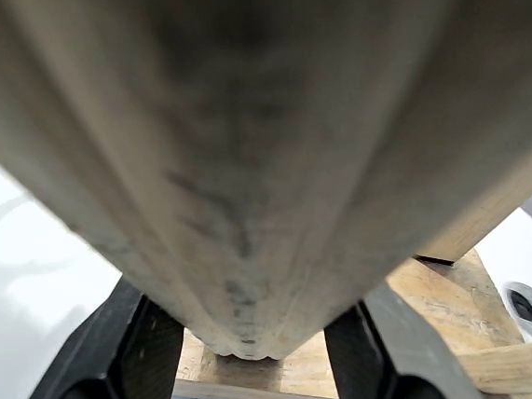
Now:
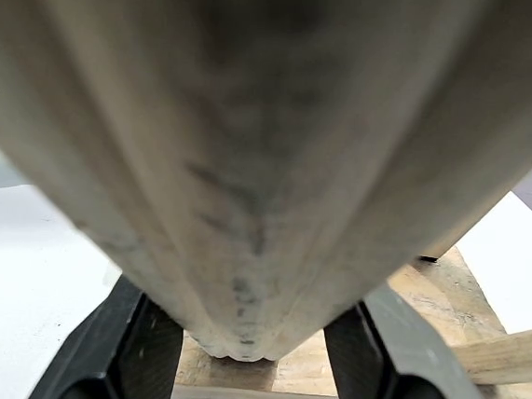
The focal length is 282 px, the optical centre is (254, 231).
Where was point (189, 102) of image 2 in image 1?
moved
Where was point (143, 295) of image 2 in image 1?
on the gripper
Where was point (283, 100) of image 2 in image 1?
moved
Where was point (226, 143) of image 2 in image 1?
moved
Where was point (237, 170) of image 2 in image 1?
moved
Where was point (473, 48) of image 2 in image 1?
on the gripper
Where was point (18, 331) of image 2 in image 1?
out of view
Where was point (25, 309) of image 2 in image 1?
out of view
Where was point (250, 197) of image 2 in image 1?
moved
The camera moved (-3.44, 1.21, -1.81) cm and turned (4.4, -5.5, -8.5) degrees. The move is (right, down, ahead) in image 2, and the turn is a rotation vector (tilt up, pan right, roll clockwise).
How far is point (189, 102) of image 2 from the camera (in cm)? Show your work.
Same point in image 1: it moved, so can't triangulate
Depth ≈ 3.0 cm
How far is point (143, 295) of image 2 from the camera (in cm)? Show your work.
Same point in image 1: it moves with the camera, so can't triangulate
Depth ≈ 6.6 cm
